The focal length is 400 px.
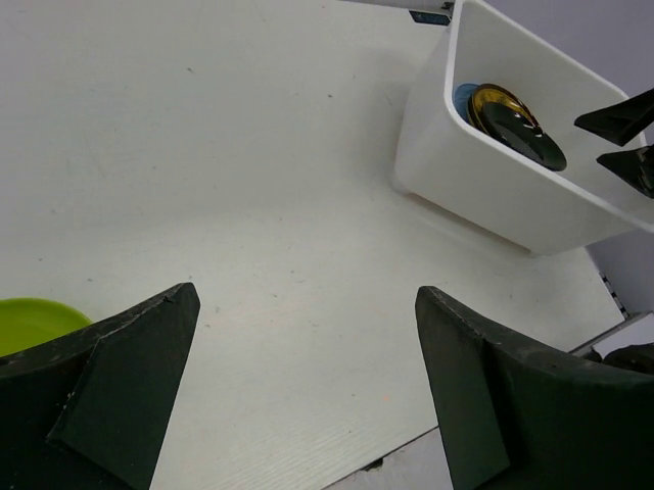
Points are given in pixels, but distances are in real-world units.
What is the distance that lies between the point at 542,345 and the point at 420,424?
16.48 inches

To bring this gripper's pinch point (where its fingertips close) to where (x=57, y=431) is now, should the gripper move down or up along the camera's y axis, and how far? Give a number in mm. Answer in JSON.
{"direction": "down", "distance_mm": 17}

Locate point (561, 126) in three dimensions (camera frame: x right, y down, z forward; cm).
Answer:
(41.5, -21.1, 68.0)

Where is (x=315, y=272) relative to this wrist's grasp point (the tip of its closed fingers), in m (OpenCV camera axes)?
(0.000, 0.011, 0.336)

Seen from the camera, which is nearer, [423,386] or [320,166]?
[423,386]

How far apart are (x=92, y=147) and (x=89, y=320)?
198 mm

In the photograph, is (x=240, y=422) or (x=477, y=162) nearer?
(x=240, y=422)

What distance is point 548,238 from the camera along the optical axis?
56.8 centimetres

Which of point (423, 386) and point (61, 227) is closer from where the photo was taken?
point (61, 227)

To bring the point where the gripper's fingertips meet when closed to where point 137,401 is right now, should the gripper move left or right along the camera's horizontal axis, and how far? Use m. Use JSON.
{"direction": "left", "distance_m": 0.042}

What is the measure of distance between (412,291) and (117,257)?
352 millimetres

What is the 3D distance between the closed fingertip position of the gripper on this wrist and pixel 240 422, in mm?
294

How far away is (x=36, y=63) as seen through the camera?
1.489 ft

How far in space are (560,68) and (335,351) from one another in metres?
0.546

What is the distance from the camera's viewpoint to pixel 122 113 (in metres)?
0.470

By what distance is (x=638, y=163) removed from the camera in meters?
0.444

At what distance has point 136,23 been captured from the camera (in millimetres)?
529

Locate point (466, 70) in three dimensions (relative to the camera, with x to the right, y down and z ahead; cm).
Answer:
(23.7, -28.7, 64.1)

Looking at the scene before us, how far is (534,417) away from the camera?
0.067 m

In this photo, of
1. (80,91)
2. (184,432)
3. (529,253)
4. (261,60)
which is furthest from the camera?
(529,253)

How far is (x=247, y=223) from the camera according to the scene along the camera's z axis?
47.7 centimetres

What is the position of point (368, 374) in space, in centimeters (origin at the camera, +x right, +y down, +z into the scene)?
(5.6, 14.4, 46.0)

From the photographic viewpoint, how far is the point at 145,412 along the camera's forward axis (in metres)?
0.108

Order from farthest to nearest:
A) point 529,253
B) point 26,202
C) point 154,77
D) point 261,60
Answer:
1. point 529,253
2. point 261,60
3. point 154,77
4. point 26,202

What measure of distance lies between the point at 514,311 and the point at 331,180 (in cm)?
32.9

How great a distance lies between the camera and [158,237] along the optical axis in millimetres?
430

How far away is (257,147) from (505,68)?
415 mm
